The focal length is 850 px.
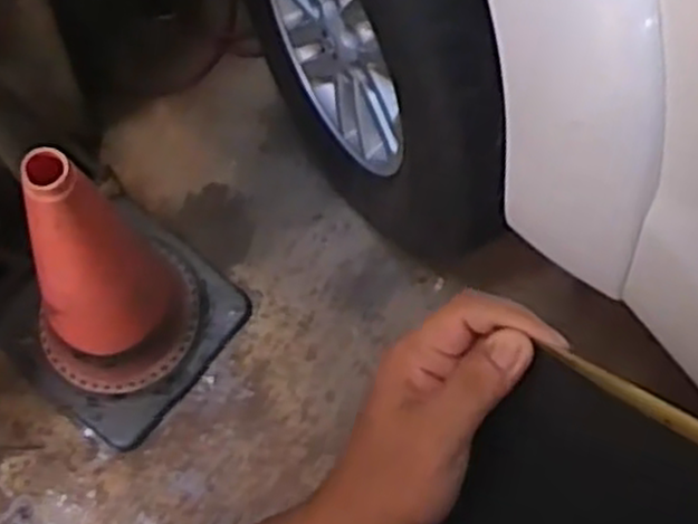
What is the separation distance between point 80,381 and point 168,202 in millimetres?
396

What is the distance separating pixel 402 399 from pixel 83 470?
129.1 centimetres

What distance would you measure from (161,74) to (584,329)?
104.3cm

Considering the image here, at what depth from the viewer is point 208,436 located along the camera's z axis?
156.4 centimetres

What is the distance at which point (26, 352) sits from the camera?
1548mm

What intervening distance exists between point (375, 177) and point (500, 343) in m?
1.166

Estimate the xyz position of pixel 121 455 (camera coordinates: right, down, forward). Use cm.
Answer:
(-41.2, 34.6, 153.1)

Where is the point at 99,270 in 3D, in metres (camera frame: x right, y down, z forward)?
(-0.331, 0.011, 1.108)

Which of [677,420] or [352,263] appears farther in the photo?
[352,263]

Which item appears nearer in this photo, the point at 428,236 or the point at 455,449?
the point at 455,449

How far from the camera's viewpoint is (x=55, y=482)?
1519mm

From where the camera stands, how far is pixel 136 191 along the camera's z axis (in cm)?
170.5

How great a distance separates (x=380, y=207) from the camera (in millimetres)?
1527

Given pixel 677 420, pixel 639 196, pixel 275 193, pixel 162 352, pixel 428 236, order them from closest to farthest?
pixel 677 420 < pixel 639 196 < pixel 428 236 < pixel 162 352 < pixel 275 193

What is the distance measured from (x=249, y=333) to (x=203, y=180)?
328mm

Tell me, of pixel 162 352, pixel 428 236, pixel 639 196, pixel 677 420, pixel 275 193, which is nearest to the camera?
pixel 677 420

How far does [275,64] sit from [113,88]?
480mm

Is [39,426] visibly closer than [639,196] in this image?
No

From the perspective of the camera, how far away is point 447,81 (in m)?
1.073

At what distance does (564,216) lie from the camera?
0.906m

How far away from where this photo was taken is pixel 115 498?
1.524 meters

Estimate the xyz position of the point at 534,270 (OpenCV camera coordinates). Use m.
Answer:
(0.375, 0.014, 1.772)

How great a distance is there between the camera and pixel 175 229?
64.72 inches
